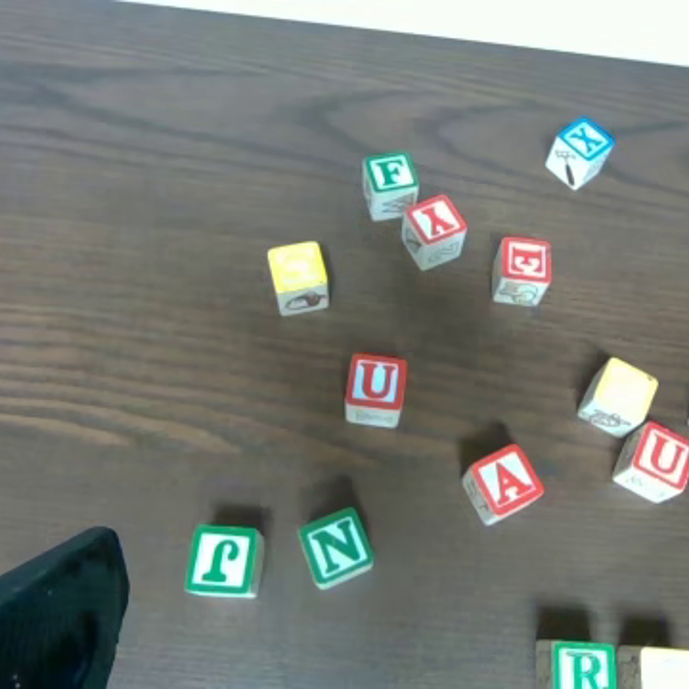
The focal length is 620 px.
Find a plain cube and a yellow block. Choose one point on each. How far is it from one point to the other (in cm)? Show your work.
Plain cube: pixel (615, 404), depth ≈ 34.5 cm
Yellow block: pixel (295, 261), depth ≈ 36.1 cm
Difference in the image plane ≈ 19.8 cm
Depth difference = 36.1 - 34.5 = 1.6 cm
Total distance = √(difference in the image plane² + depth difference²) = √(19.8² + 1.6²) = 19.9 cm
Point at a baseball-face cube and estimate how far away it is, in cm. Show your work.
Location: (433, 230)
Edges: (422, 203), (445, 260)
Span in the image = √((445 - 422)² + (260 - 203)²) = 61 px
True span ≈ 3.8 cm
Depth = focal length · true span / span in the image = 620 · 3.8 / 61 = 38.6 cm
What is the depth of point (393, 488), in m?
0.34
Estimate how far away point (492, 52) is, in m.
0.50
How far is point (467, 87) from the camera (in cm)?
47.8
